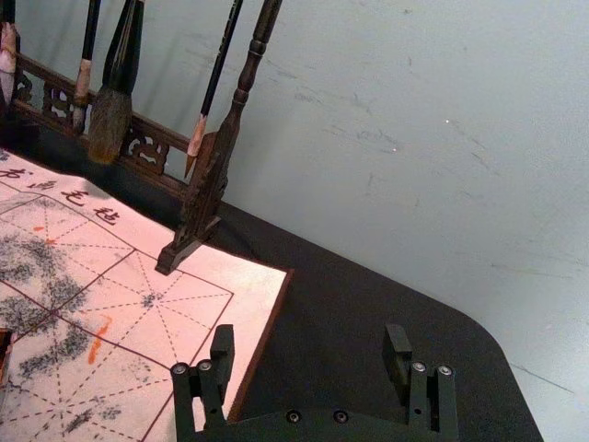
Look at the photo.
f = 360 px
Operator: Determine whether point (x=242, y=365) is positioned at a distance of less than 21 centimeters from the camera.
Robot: no
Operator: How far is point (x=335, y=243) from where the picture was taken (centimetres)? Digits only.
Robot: 47.4
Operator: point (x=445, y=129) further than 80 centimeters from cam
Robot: no
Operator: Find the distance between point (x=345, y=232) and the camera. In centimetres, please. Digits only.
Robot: 46.6
